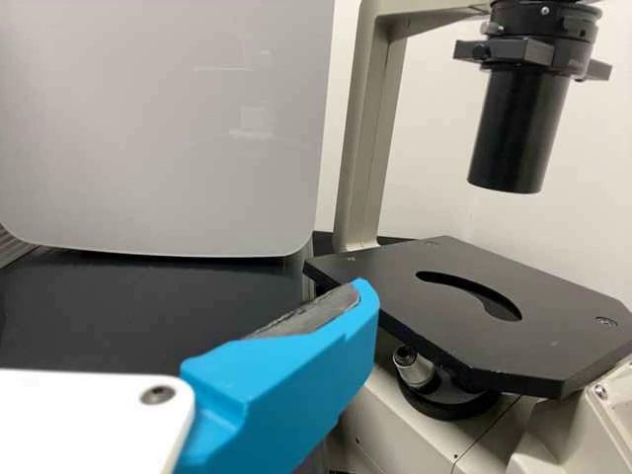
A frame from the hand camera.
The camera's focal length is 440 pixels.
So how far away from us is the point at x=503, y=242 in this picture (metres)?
0.831 m or so.

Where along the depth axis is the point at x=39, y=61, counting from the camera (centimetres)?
Estimated at 39.7 cm.

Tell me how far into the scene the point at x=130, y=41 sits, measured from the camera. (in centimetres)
Roughly 39.3 cm.

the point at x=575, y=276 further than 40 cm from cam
yes

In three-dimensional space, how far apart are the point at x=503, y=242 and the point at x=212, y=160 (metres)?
Close to 0.604 m.

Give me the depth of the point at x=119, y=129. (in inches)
Estimated at 16.6 in.

